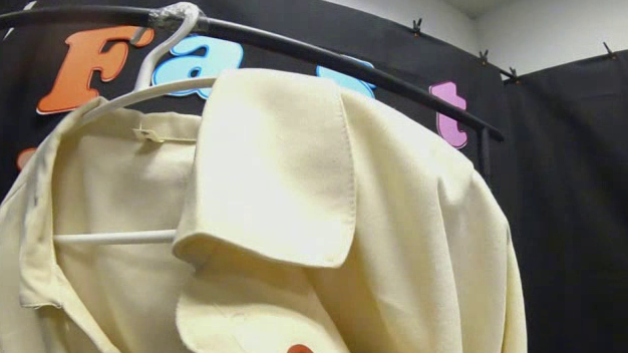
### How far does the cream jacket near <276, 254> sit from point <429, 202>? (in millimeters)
It comes to 59 millimeters.

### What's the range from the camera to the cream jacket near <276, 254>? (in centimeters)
Around 9.6 centimeters.

